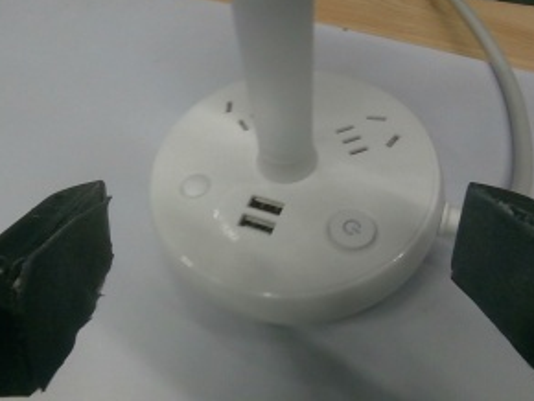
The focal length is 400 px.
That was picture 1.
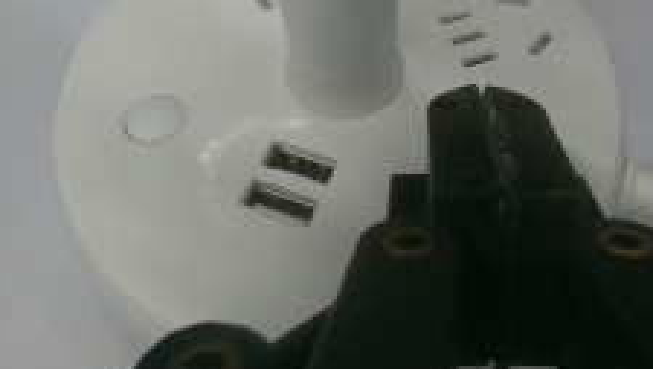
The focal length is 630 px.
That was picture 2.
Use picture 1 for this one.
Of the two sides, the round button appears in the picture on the right.
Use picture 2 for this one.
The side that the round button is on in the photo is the left.
